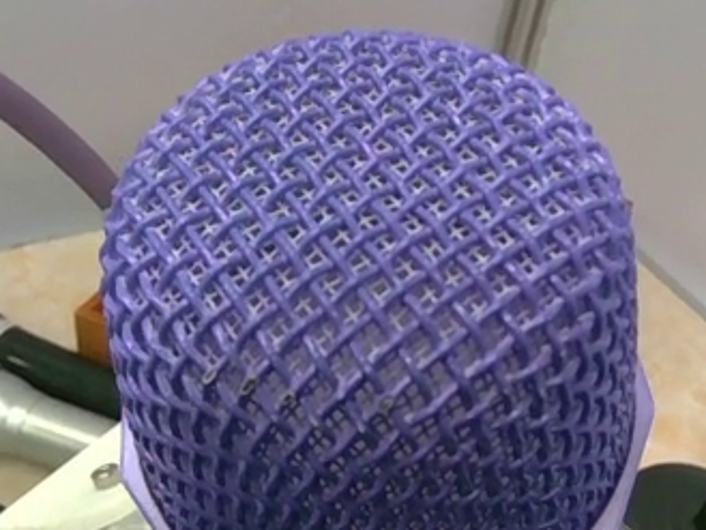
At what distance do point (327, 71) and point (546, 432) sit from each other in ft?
0.121

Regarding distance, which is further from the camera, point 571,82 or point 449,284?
point 571,82

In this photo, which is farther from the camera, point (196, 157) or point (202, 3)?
point (202, 3)

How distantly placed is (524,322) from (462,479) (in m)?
0.014

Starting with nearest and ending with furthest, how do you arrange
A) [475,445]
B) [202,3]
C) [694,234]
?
[475,445] → [202,3] → [694,234]

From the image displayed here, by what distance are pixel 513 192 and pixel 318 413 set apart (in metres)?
0.025

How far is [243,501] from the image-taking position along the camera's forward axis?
0.255 feet

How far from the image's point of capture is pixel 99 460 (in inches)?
7.81

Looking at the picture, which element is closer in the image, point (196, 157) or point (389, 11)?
point (196, 157)

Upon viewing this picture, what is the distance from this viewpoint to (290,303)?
0.245ft

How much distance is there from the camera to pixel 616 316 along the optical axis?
7.8 centimetres

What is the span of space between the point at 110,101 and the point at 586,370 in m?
0.659

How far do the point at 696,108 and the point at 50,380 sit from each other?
519mm

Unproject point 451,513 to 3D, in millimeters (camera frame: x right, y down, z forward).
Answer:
(8, 21, 77)

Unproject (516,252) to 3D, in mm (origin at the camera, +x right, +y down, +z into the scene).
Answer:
(13, -1, 75)

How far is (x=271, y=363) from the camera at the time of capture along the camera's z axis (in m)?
0.073

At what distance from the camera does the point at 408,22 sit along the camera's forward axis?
0.793 metres

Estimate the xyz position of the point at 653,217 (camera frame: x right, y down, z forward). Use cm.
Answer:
(25.7, -4.0, 77.8)

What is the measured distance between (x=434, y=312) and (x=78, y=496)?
0.127m

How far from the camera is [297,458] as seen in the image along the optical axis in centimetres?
7.4

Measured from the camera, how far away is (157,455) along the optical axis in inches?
3.22

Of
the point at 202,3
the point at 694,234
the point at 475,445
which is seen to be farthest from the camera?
the point at 694,234

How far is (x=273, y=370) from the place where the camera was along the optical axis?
0.074 metres
